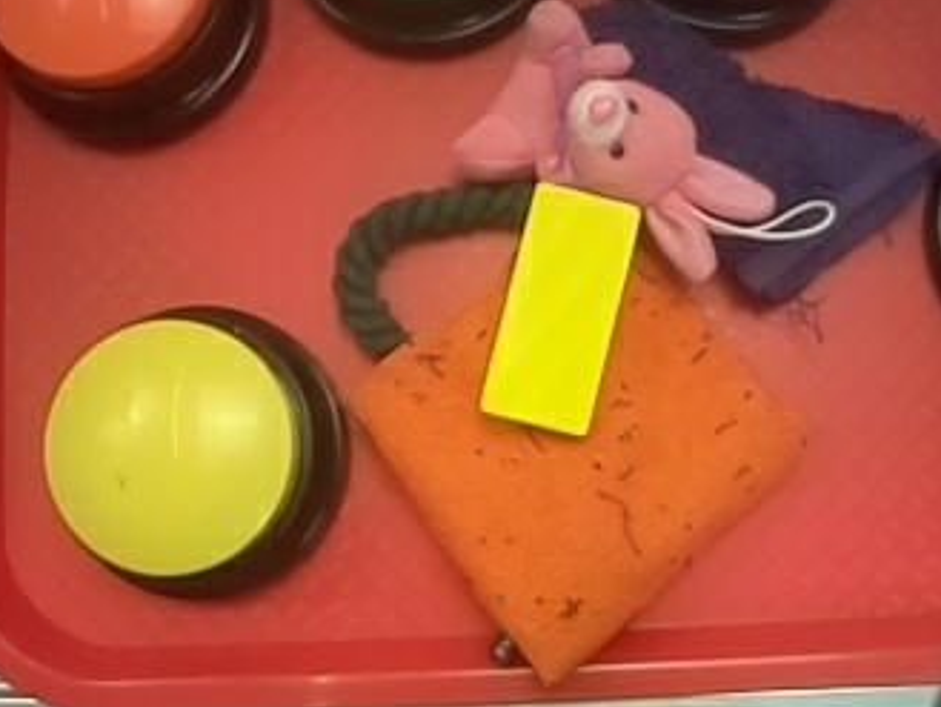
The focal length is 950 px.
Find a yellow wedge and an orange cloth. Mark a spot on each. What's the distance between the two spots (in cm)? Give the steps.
Yellow wedge: pixel (564, 310), depth ≈ 25.7 cm
Orange cloth: pixel (624, 488), depth ≈ 26.3 cm
Gap across the image ≈ 5.1 cm
Depth gap = 26.3 - 25.7 = 0.6 cm
Total distance = √(gap across the image² + depth gap²) = √(5.1² + 0.6²) = 5.1 cm
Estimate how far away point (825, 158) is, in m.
0.27
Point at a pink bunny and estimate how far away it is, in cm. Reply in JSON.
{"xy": [599, 127], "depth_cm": 24.9}
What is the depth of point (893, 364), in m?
0.29
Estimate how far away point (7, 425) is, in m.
0.29
